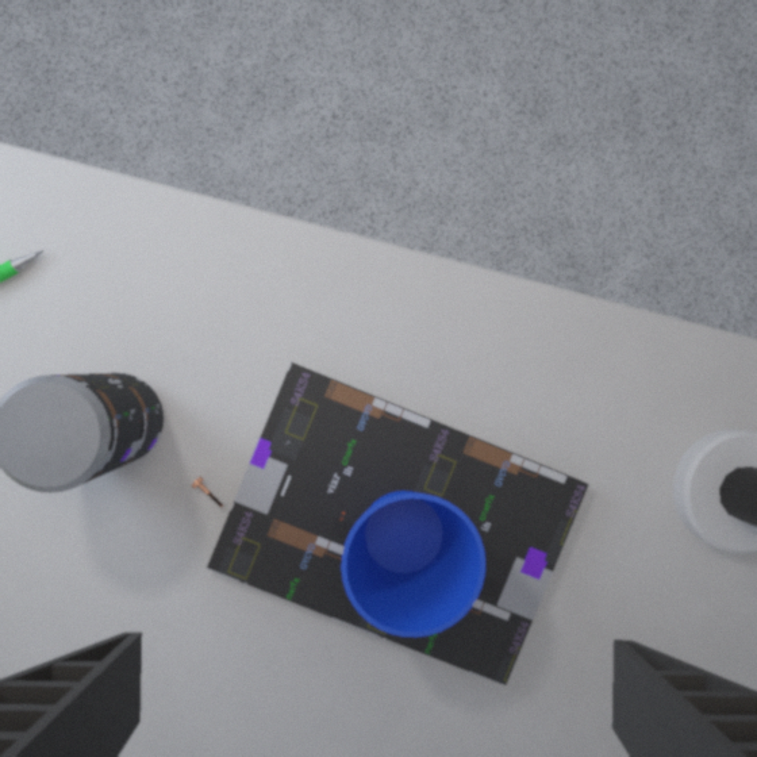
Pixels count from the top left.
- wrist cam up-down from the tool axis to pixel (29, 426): up: 28mm
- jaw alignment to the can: left: 165mm / up: 27mm
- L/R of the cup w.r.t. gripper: right
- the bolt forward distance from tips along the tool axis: 378mm
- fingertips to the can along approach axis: 260mm
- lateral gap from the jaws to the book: left: 7mm
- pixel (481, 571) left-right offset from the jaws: right: 65mm
